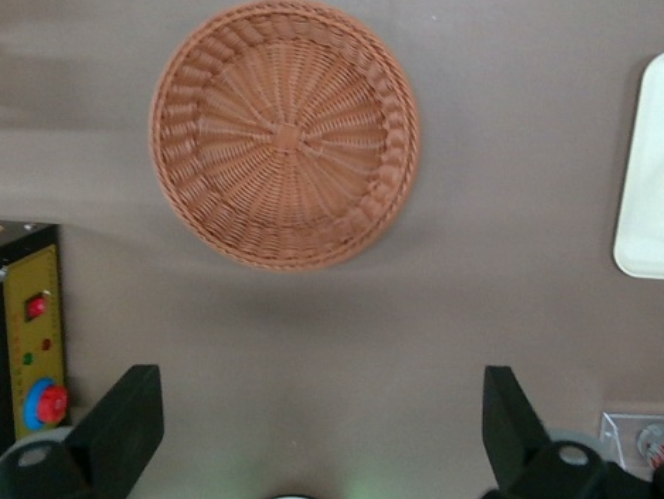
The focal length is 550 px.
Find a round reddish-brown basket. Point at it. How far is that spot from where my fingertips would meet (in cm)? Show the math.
Where the fingertips would meet: pixel (326, 374), depth ~ 16.3 cm
Round reddish-brown basket: pixel (286, 126), depth ~ 62.9 cm
Ahead = object depth - fingertip depth = 62.9 - 16.3 = 46.6 cm
Right of the fingertips ~ -8.1 cm
Down from the fingertips ~ -13.5 cm
Distance = sqrt(ahead**2 + right**2 + down**2) = sqrt(46.6**2 + (-8.1)**2 + (-13.5)**2) = 49.2 cm
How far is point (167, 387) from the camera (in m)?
0.709
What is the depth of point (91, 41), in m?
0.628
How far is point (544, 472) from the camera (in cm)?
10.0
